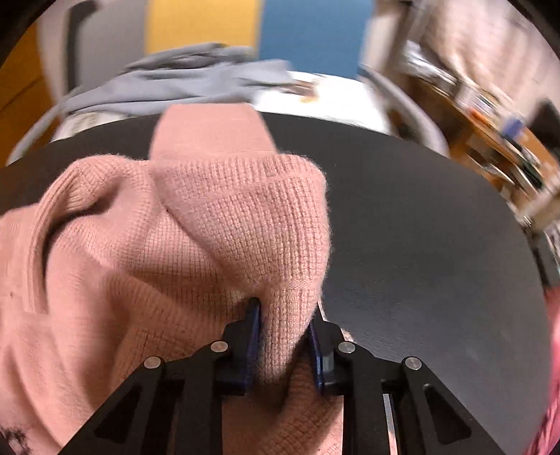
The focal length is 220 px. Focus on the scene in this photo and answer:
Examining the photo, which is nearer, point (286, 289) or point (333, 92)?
point (286, 289)

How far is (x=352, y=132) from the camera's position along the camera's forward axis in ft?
0.882

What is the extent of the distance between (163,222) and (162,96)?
510 mm

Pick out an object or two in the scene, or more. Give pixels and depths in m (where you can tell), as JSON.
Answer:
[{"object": "sleeve", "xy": [209, 130]}, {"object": "table", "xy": [425, 246], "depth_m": 0.179}]

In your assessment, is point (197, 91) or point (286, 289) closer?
point (286, 289)

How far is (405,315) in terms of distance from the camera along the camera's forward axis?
5.50 inches

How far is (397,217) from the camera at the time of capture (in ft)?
0.631

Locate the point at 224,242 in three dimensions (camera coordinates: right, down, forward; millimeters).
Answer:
(-29, 8, 115)

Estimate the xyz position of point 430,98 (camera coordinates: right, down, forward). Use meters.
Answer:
(0.707, -0.635, 0.743)

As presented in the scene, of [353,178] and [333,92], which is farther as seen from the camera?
[333,92]

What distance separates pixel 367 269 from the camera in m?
0.158

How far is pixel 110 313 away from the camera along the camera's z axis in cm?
10.4

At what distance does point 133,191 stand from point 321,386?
15.8 centimetres

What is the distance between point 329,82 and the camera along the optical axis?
0.546m

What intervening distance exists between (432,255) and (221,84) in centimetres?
55.9

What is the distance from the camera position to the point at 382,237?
0.580 ft

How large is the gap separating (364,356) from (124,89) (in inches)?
29.83

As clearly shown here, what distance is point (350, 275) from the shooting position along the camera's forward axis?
0.154 m
